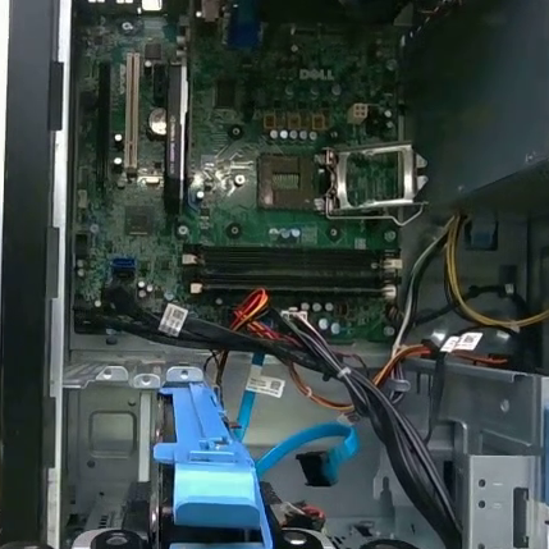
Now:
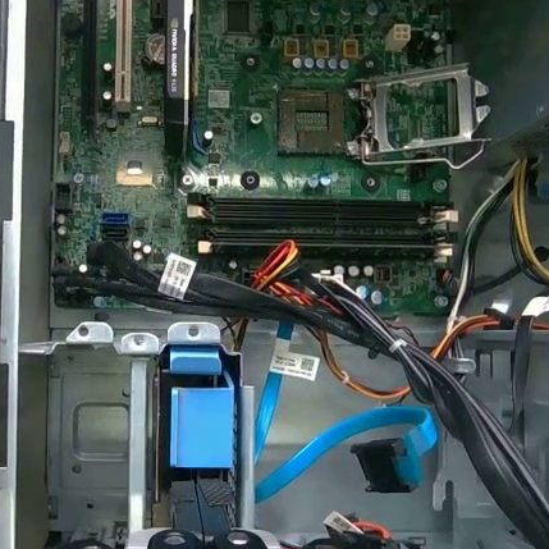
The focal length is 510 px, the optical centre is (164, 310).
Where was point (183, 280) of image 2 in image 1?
[178, 323]
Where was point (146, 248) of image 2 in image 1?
[149, 287]
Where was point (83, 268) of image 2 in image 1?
[98, 303]
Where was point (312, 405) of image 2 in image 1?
[283, 412]
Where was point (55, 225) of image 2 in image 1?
[75, 268]
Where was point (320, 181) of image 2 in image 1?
[291, 231]
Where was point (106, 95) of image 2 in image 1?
[117, 160]
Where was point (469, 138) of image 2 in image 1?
[411, 202]
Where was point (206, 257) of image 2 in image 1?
[197, 295]
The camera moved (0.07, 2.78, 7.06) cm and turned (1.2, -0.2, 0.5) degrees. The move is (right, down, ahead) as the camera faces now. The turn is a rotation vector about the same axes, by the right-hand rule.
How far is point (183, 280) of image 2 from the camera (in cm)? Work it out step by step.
In image 1: (178, 323)
Lens distortion: small
Corrected for the turn = (178, 323) rotated by (-1.2, 0.2, -0.5) degrees = (180, 334)
Disparity in y = 334 − 280 = 54 px
Pixels from centre = 334 − 310 = 24 px
Depth = (focal length × move down − pixels from centre × move ahead) ÷ disparity = (510 × 2.78 − 24 × 7.06) ÷ 54 = (1417.8 − 169.44) ÷ 54 = 1248.36 ÷ 54 = 23.1 cm
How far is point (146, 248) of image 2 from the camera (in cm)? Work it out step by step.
In image 1: (149, 287)
Lens distortion: small
Corrected for the turn = (149, 287) rotated by (-1.2, 0.2, -0.5) degrees = (151, 298)
Disparity in y = 298 − 248 = 50 px
Pixels from centre = 298 − 310 = -12 px
Depth = (focal length × move down − pixels from centre × move ahead) ÷ disparity = (510 × 2.78 − (-12) × 7.06) ÷ 50 = (1417.8 − (-84.72)) ÷ 50 = 1502.52 ÷ 50 = 30.1 cm
